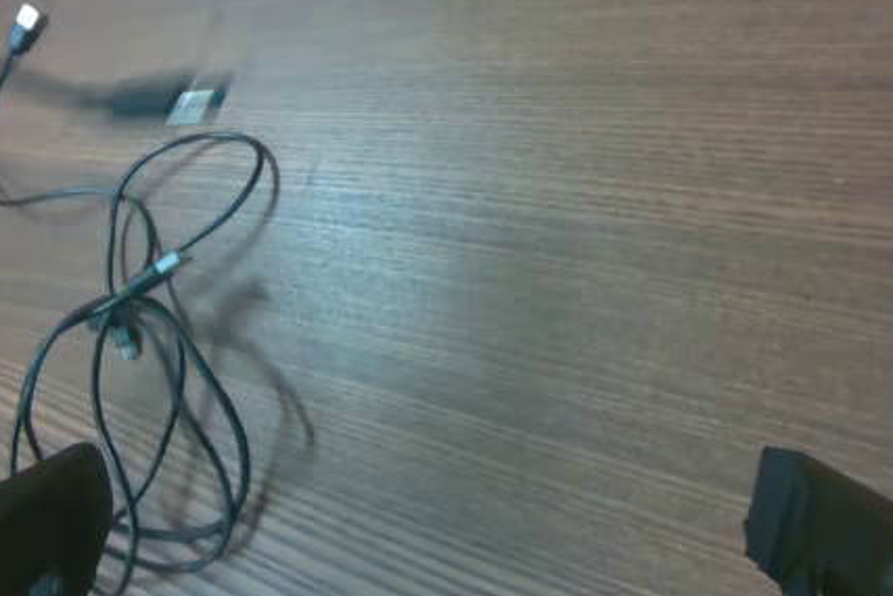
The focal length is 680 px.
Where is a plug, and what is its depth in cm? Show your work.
Pixel: (32, 21)
Endpoints: (11, 53), (37, 10)
Span in pixels = sqrt((37 - 11)^2 + (53 - 10)^2) = 50 px
Physical span ≈ 3.6 cm
Distance = focal length * physical span / span in pixels = 680 * 3.6 / 50 = 49.0 cm
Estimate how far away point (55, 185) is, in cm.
41.2
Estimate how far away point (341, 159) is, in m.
0.313
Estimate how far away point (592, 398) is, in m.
0.233
